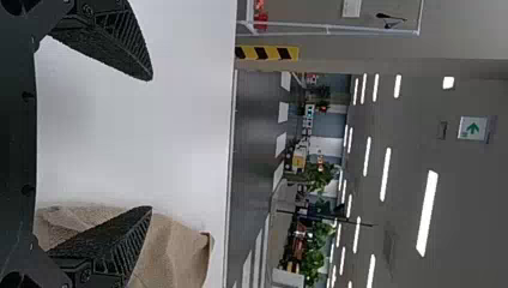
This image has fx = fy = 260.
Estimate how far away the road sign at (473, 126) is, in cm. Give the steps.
Actual size ≈ 22.2 cm
Opposite edges: (472, 140), (474, 118)
Apparent size = sqrt((474 - 472)^2 + (140 - 118)^2) = 22 px
Distance = focal length * actual size / apparent size = 260 * 22.2 / 22 = 262.4 cm
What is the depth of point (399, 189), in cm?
516.7
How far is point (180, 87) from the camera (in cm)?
38.1
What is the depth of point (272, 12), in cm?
205.6
